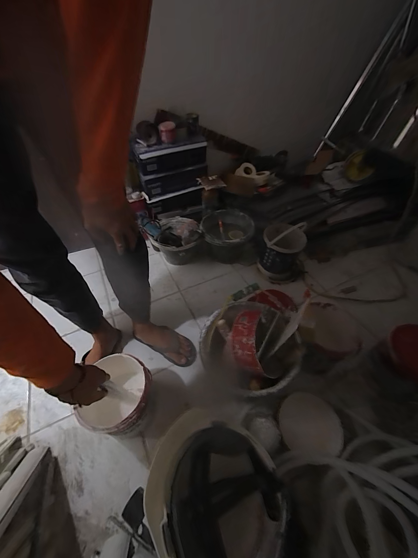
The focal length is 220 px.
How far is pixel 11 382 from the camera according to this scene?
0.764m

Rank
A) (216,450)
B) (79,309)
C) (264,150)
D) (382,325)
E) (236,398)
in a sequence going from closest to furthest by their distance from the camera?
(216,450) < (79,309) < (236,398) < (382,325) < (264,150)

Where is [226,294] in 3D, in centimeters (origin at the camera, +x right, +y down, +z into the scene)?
(8.0, 7.1, 102.3)

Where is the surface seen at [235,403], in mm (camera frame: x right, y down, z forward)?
(84, 389, 694)

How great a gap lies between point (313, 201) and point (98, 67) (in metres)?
1.257

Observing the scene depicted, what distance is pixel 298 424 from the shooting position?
0.629m

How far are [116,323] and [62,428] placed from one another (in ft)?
1.207

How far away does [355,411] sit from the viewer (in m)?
0.694

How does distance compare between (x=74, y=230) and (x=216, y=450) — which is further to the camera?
(x=74, y=230)

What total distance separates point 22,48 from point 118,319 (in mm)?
789

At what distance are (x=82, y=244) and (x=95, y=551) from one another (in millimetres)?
1088

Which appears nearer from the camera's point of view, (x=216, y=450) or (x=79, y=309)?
(x=216, y=450)

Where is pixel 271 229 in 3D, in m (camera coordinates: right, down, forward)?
(0.303, -0.238, 1.071)

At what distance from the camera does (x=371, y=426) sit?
65.9 centimetres

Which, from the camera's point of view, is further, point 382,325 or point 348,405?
point 382,325

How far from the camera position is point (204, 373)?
756 mm

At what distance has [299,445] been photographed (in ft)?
1.948

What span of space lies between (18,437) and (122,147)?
849 millimetres

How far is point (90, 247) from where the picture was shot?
1142 millimetres

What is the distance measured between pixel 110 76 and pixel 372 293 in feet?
3.987

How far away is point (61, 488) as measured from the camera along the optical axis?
582 millimetres

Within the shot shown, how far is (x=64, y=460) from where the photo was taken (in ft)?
2.027

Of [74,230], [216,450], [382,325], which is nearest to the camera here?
[216,450]
